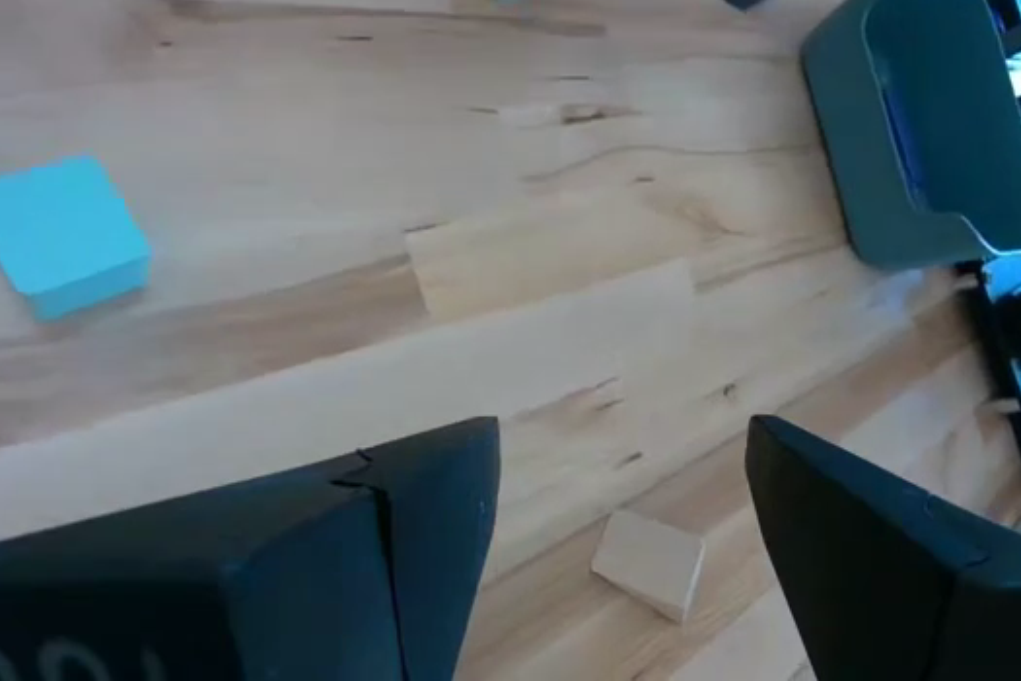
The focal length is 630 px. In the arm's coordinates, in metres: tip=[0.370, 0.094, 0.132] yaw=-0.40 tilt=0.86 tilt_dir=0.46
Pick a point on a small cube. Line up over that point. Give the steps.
Small cube: pixel (65, 240)
Where the gripper would land: (358, 476)
Error right in the image ≈ -0.088 m
Error up in the image ≈ 0.054 m
Image right, in the arm's axes = (cos(yaw), sin(yaw)) = (cos(-0.40), sin(-0.40)) = (0.921, -0.389)
Image up, in the arm's axes = (-sin(yaw), cos(yaw)) = (0.389, 0.921)
Move = error right × image right + error up × image up = -0.088 × (0.921, -0.389) + 0.054 × (0.389, 0.921) = (-0.060, 0.084) m
Goal = tip + move = (0.370, 0.094) + (-0.060, 0.084) = (0.310, 0.178) m
Length of the move = √((-0.060)² + 0.084²) = 0.103 m
Lined up before the move (within 0.02 m)? 0.103 ≥ 0.02, so no
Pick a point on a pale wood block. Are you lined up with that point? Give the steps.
Pale wood block: pixel (648, 555)
Where the gripper would land: (358, 476)
Error right in the image ≈ 0.118 m
Error up in the image ≈ -0.029 m
Image right, in the arm's axes = (cos(yaw), sin(yaw)) = (cos(-0.40), sin(-0.40)) = (0.921, -0.389)
Image up, in the arm's axes = (-sin(yaw), cos(yaw)) = (0.389, 0.921)
Move = error right × image right + error up × image up = 0.118 × (0.921, -0.389) + (-0.029) × (0.389, 0.921) = (0.097, -0.073) m
Goal = tip + move = (0.370, 0.094) + (0.097, -0.073) = (0.467, 0.021) m
Length of the move = √(0.097² + (-0.073)²) = 0.121 m
Lined up (within 0.02 m)? 0.121 ≥ 0.02, so no
